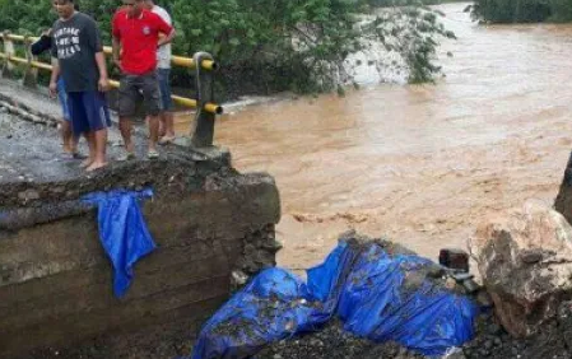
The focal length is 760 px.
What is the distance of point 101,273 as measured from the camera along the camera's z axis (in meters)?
5.79

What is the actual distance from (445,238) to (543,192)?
227 centimetres

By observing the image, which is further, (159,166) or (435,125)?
(435,125)

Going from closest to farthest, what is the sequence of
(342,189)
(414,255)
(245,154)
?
(414,255) → (342,189) → (245,154)

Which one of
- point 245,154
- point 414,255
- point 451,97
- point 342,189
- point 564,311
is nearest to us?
point 564,311

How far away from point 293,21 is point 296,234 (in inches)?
378

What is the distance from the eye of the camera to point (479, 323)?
4847 millimetres

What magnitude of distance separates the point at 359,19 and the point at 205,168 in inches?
612

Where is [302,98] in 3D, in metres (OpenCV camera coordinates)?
(0.45, -2.11, 20.20)

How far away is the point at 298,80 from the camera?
67.2 ft

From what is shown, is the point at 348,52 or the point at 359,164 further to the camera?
the point at 348,52

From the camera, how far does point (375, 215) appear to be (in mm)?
11314

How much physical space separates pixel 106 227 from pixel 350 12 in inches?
613

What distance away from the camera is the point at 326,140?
15985 millimetres

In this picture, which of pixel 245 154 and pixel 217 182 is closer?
pixel 217 182

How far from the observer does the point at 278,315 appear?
5.53 m

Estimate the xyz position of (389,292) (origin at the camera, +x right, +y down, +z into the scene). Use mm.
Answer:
(710, 776, 5195)

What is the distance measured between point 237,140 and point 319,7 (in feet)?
16.3

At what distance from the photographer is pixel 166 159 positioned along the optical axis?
6.20 m

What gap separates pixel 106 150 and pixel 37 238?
5.05 ft

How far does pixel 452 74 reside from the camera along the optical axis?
23.4 m

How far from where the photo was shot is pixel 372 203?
1188 cm

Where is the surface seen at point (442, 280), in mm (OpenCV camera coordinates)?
(1069, 691, 5130)
